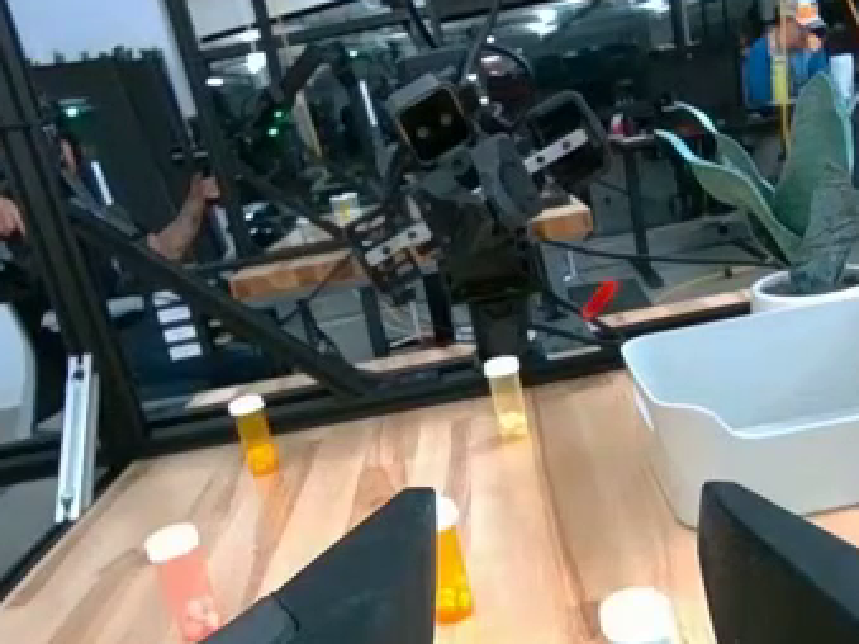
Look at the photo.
Going by the hand-eye camera, the hand must shift toward the round white cap at pixel (639, 617) down.
Compared with the jaws, the round white cap at pixel (639, 617) is off to the right.
For the fingertips to be even with the round white cap at pixel (639, 617), the arm must advance 6.4 inches.
